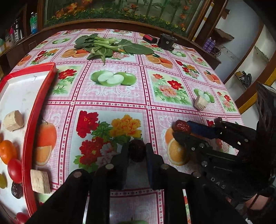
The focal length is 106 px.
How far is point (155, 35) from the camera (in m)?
0.887
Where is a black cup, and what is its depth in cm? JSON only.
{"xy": [166, 41], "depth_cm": 31.9}
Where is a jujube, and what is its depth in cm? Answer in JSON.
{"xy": [181, 126], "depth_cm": 15.1}
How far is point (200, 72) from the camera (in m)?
0.319
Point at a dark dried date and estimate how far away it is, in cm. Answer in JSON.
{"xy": [137, 150], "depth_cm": 11.4}
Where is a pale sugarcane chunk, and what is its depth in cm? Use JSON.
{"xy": [201, 102], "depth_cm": 18.5}
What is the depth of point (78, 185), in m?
0.052
